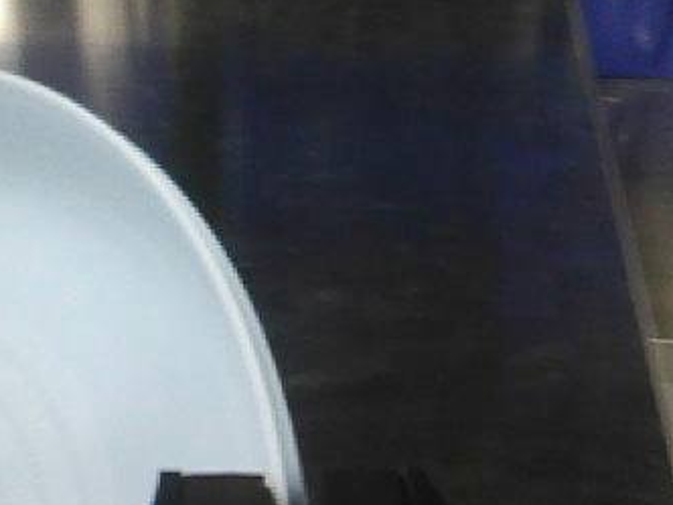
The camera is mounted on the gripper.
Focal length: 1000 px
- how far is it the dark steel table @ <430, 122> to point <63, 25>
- 8.4 inches.
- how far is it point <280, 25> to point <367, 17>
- 1.8 inches.
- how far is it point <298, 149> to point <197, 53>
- 3.8 inches.
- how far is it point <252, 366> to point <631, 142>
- 41.7 inches.
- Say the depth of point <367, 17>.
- 21.2 inches.
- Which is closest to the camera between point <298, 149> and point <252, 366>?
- Point <252, 366>.
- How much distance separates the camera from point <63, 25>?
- 21.2 inches.
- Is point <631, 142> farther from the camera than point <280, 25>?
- Yes.
